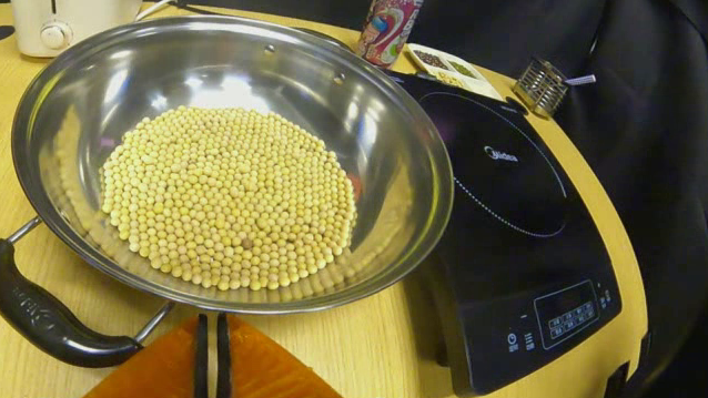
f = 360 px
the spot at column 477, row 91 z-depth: 500 millimeters
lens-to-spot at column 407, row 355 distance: 201 millimeters
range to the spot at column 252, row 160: 235 millimeters
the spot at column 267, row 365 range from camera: 106 millimeters
